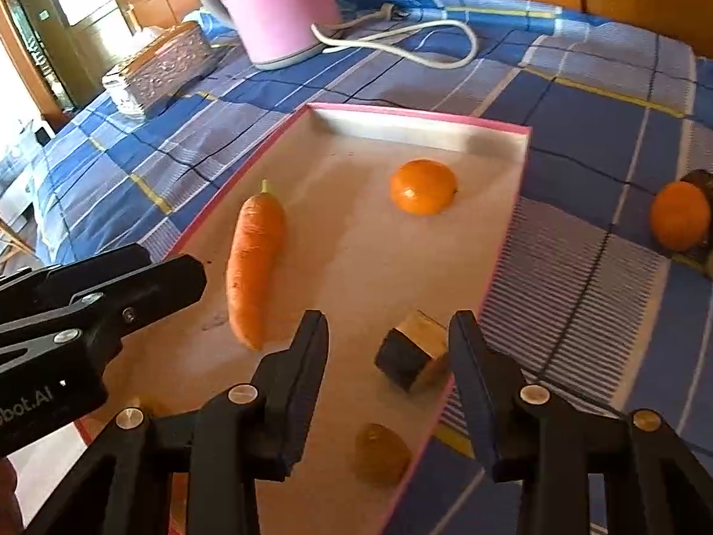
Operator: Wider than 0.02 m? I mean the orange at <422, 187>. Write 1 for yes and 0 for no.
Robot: 1
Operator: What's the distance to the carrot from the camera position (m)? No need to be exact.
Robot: 0.22
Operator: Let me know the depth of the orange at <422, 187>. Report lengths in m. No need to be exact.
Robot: 0.22
